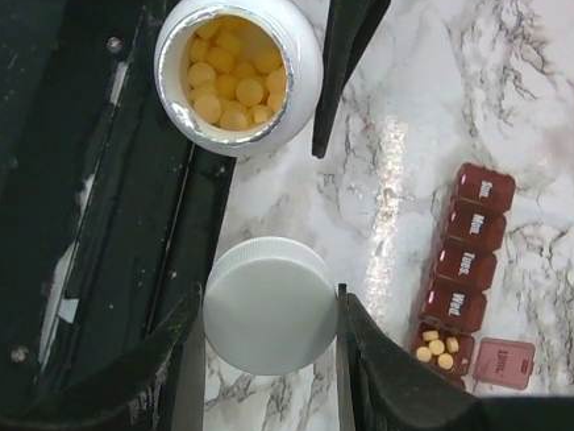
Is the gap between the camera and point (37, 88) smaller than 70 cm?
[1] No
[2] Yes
[2]
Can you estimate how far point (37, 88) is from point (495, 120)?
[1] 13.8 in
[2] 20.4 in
[1]
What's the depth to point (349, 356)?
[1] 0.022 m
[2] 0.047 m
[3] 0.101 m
[3]
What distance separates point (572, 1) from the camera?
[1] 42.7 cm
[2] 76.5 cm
[1]
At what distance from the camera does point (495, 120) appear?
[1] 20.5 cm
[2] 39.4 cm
[2]
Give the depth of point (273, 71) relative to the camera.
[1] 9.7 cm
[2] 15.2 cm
[2]
